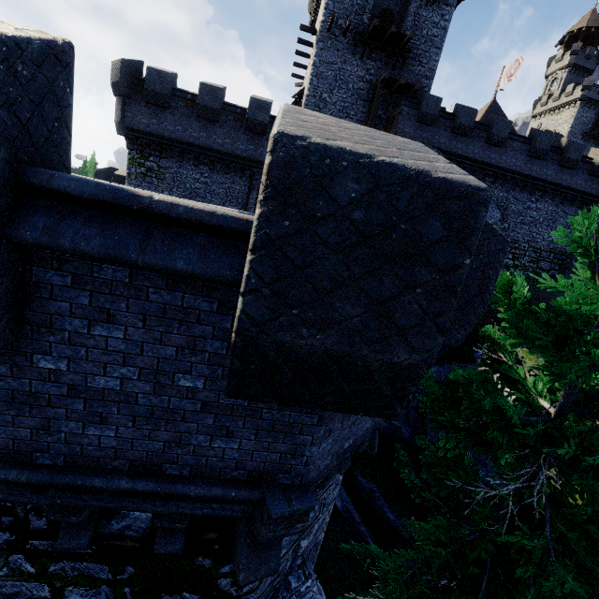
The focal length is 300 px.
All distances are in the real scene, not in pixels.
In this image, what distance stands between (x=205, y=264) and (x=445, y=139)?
27050 mm

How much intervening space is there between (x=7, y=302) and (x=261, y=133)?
19930 millimetres

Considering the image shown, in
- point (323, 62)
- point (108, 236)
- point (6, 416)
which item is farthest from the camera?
point (323, 62)

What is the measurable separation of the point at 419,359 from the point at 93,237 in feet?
7.93

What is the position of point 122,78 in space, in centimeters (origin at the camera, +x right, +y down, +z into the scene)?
(-1027, -1282, 1734)

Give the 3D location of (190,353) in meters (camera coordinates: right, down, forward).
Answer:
(-0.94, 0.46, 2.57)

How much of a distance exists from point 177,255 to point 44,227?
886 millimetres

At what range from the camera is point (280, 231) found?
1.69 meters

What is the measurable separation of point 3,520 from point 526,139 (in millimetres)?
33354

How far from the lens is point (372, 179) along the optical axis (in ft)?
5.48

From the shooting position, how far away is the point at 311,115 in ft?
7.68

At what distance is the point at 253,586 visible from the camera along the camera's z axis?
425cm

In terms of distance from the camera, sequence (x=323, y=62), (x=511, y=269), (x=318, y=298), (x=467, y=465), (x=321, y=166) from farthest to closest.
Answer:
(x=511, y=269) → (x=323, y=62) → (x=467, y=465) → (x=318, y=298) → (x=321, y=166)

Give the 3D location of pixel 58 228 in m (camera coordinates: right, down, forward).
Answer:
(-1.68, -0.49, 2.08)

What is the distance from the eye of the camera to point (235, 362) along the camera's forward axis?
1982 mm

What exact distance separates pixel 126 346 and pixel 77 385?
554 mm

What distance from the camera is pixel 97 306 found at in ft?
7.79

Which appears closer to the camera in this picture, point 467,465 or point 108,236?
point 108,236

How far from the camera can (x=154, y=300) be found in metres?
2.41

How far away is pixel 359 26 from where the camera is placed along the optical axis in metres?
22.6

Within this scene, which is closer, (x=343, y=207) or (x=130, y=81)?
(x=343, y=207)

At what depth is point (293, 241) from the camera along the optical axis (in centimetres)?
171

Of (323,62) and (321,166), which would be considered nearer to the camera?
(321,166)
